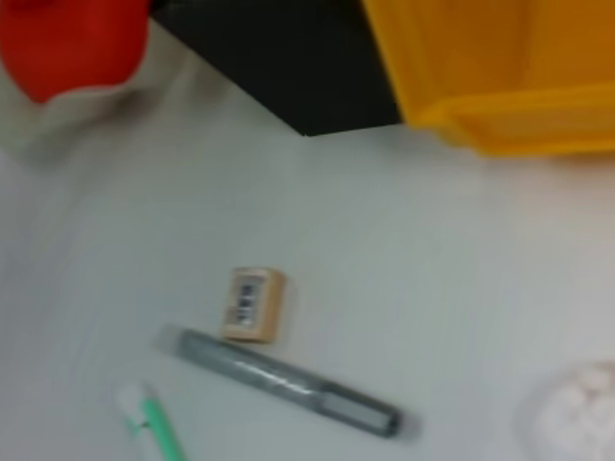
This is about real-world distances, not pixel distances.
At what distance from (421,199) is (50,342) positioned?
21.2 cm

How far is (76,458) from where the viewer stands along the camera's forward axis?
411 millimetres

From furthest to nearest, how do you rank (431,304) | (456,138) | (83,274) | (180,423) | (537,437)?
(83,274) > (180,423) > (431,304) > (456,138) > (537,437)

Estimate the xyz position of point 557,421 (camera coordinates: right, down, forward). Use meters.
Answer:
(0.079, 0.061, 0.274)

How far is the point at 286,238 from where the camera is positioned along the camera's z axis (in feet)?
1.277

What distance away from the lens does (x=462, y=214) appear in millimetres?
347

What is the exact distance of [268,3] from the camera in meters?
0.298

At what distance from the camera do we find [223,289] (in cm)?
39.8

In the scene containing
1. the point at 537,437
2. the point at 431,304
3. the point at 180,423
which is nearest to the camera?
the point at 537,437

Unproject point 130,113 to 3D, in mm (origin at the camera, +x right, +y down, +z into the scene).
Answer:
(-95, -63, 473)

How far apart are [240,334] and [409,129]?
11.4 centimetres

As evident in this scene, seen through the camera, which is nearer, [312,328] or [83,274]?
[312,328]

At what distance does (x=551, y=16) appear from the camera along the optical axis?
1.159 feet

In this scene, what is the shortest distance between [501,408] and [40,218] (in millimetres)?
287

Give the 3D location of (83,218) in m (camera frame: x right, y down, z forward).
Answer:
(-0.120, -0.006, 0.466)

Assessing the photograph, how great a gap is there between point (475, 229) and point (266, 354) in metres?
0.105

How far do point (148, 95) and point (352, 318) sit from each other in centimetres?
18.9

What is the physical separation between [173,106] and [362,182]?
0.131m

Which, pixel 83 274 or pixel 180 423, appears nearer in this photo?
pixel 180 423

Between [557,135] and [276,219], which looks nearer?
[557,135]

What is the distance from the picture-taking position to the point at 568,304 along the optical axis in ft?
1.025

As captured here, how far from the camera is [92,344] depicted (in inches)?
16.98

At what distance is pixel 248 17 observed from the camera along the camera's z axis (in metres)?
0.308
